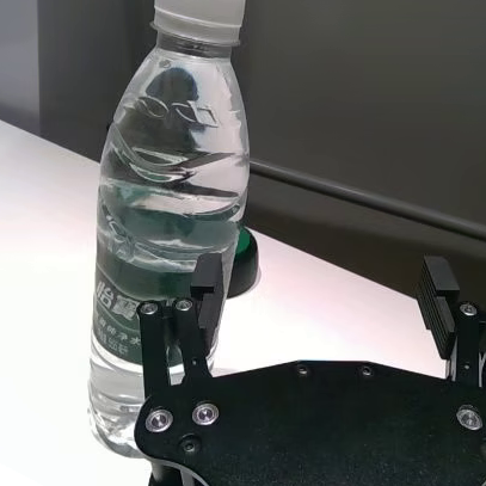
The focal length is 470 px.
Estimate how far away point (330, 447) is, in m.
0.10
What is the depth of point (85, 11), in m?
0.58
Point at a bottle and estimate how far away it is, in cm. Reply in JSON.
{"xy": [174, 157], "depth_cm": 16.6}
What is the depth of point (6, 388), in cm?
25.7
